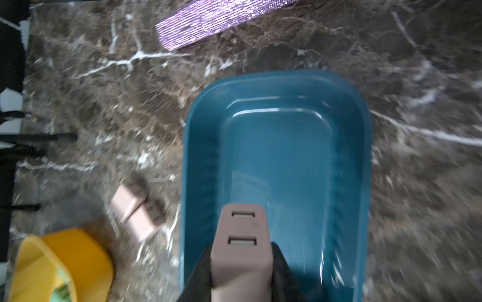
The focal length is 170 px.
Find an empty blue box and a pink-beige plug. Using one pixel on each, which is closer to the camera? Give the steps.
Empty blue box: pixel (287, 157), depth ≈ 20.7 cm
Pink-beige plug: pixel (241, 235), depth ≈ 8.4 cm
Comparison: 8.4 < 20.7
Answer: pink-beige plug
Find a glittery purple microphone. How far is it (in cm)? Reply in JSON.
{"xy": [222, 18], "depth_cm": 22.9}
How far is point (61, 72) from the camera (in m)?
0.358
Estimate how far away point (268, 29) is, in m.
0.214
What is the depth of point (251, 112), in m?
0.221
